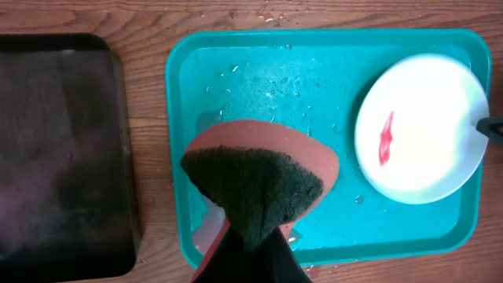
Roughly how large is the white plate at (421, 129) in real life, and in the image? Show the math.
Real size ≈ 19.9 cm
Opposite edges: (422, 53), (422, 203)
Size in the image = 203 - 53 = 150 px
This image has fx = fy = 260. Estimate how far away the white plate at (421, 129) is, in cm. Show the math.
Distance from the camera = focal length * real size / size in the image = 260 * 19.9 / 150 = 34.5 cm
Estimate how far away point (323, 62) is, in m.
0.321
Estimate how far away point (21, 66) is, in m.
0.287
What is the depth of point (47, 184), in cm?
30.7
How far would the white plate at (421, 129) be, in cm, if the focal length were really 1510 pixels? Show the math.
Distance from the camera = focal length * real size / size in the image = 1510 * 19.9 / 150 = 200.3 cm
